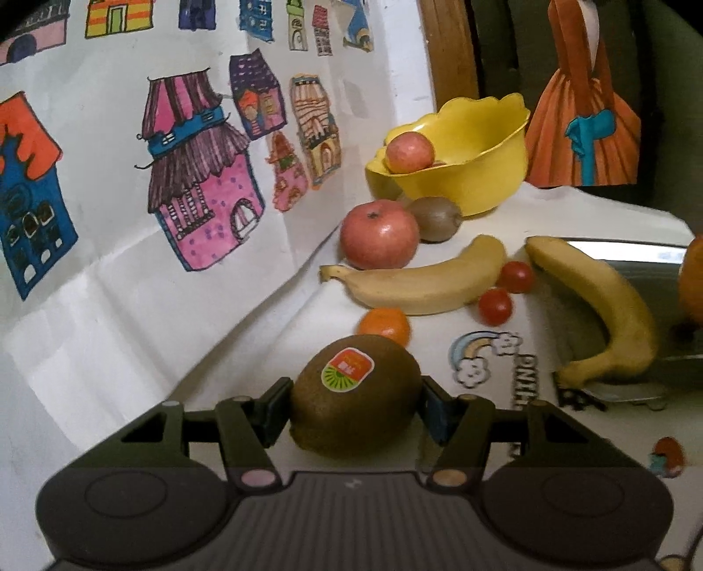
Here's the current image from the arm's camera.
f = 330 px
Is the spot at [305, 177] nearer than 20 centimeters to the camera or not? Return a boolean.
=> False
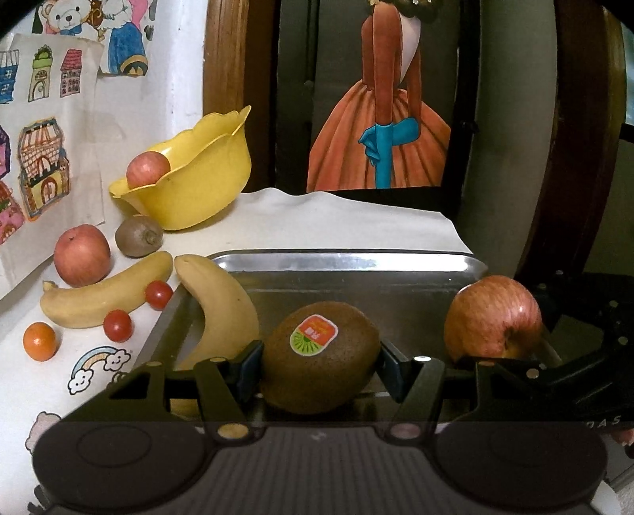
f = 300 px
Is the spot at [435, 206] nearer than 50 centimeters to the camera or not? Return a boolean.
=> False
